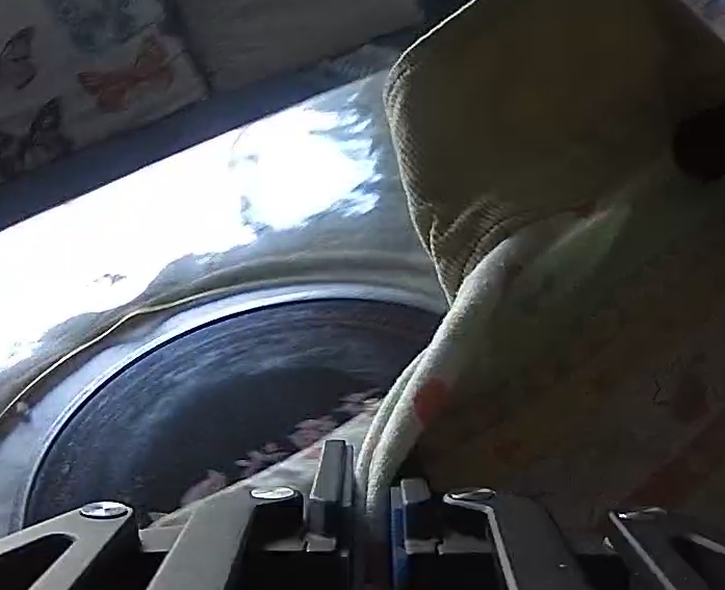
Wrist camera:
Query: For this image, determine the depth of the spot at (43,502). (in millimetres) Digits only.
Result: 312
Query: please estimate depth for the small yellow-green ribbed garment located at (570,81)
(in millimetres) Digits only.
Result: 179
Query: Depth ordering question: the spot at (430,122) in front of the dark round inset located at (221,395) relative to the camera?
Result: yes
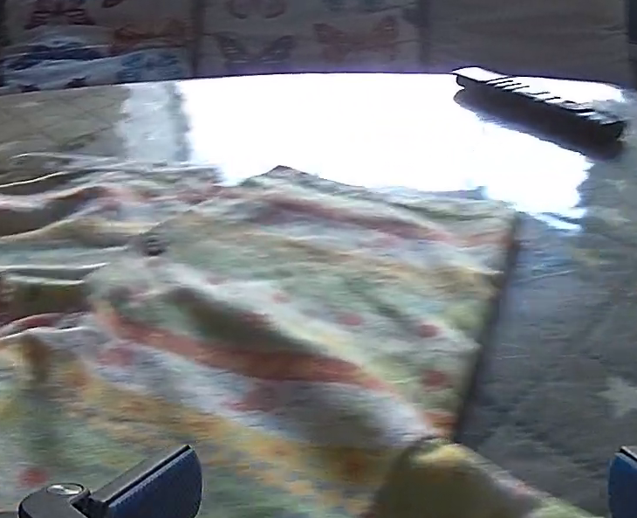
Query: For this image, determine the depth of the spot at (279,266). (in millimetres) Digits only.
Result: 309
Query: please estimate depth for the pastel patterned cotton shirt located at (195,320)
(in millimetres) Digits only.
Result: 269
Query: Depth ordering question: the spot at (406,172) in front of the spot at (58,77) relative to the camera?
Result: yes
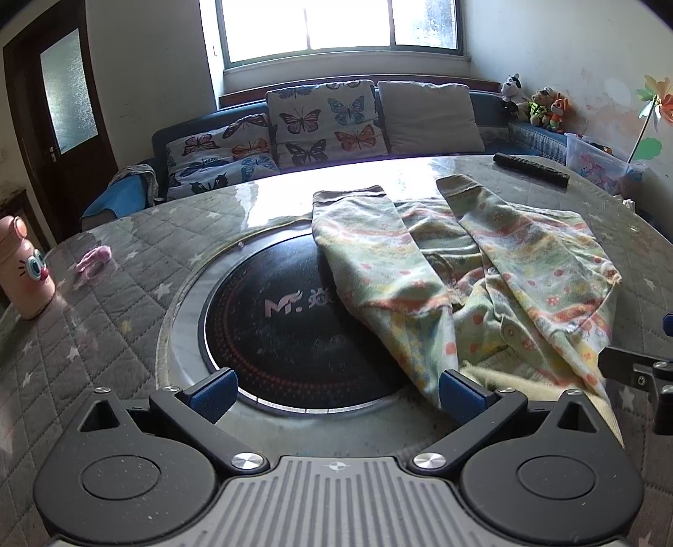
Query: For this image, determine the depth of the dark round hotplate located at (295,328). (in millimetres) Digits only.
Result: 257
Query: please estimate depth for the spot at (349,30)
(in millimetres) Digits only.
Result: 1878
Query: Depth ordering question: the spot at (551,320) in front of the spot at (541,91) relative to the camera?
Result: yes
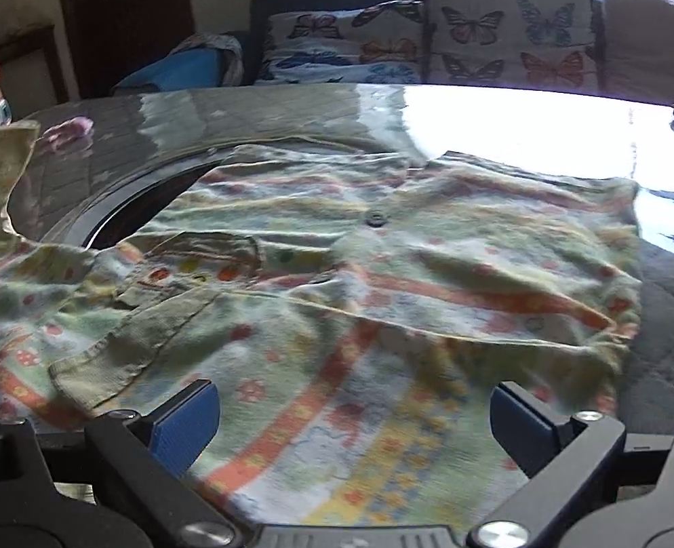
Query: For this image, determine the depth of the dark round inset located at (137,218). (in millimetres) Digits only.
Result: 373
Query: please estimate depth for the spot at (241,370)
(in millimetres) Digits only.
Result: 199
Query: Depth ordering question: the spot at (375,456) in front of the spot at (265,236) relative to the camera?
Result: yes
